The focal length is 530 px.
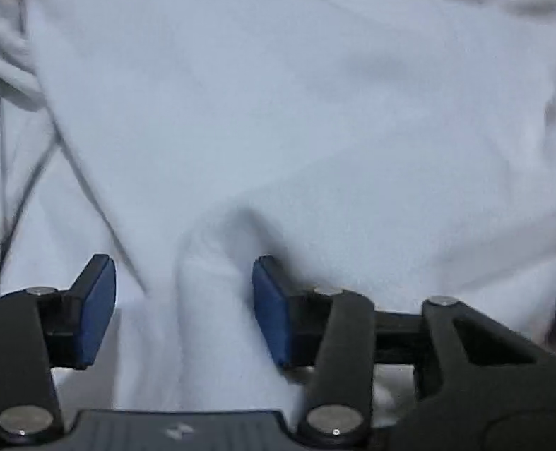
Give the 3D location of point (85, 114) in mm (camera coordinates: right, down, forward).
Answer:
(-83, -47, 213)

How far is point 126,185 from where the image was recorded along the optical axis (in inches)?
7.97

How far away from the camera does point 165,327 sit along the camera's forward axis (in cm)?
17.3

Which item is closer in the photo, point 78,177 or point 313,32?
point 78,177

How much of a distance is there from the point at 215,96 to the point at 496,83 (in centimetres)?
17.9

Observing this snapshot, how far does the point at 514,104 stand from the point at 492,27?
8.9cm

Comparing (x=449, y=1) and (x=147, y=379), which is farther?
(x=449, y=1)

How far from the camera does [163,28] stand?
24.8 cm

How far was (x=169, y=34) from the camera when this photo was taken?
248 millimetres

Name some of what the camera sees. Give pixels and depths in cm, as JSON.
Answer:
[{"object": "white garment", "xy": [277, 104], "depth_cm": 24.7}]

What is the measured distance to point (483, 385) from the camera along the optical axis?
73mm

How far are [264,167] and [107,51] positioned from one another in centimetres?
9.4

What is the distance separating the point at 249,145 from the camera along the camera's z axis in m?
0.23

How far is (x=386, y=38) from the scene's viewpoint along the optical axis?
0.957ft

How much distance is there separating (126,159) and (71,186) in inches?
1.06

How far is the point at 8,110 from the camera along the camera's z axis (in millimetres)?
227

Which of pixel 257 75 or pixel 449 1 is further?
pixel 449 1

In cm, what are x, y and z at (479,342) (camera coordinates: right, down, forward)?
(3.8, 2.3, 9.3)
